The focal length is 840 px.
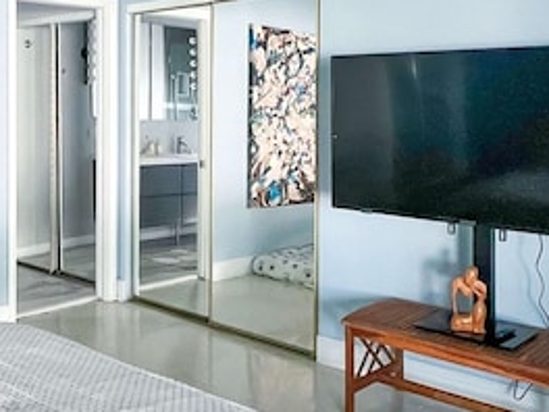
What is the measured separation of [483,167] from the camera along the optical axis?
12.3 feet

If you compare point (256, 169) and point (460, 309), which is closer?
point (460, 309)

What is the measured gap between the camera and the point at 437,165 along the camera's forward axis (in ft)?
12.8

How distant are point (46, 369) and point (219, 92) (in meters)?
3.18

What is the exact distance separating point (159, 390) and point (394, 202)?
6.77ft

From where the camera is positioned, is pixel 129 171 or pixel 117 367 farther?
pixel 129 171

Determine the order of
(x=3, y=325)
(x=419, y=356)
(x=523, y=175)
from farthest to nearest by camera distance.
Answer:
1. (x=419, y=356)
2. (x=523, y=175)
3. (x=3, y=325)

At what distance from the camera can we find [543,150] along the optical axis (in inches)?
141

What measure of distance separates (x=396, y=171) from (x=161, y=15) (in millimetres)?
2280

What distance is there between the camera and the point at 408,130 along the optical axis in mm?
4005

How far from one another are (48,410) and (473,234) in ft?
8.09

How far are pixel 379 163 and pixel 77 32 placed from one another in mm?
3585

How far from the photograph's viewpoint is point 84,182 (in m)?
7.23

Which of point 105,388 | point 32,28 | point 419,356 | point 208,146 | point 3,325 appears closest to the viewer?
point 105,388

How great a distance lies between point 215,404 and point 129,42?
13.2 ft

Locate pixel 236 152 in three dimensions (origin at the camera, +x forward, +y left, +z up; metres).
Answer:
(5.21, 0.25, 0.32)

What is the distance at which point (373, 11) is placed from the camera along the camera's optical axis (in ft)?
14.6

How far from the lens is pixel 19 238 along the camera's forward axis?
23.6 ft

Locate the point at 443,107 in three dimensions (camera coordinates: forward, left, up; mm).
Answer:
(3878, -711, 419)

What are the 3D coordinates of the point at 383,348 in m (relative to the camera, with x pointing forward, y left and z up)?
(4.26, -0.53, -0.71)

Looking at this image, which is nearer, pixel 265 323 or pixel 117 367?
pixel 117 367

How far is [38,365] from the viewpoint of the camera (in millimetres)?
2391

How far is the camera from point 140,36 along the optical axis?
226 inches
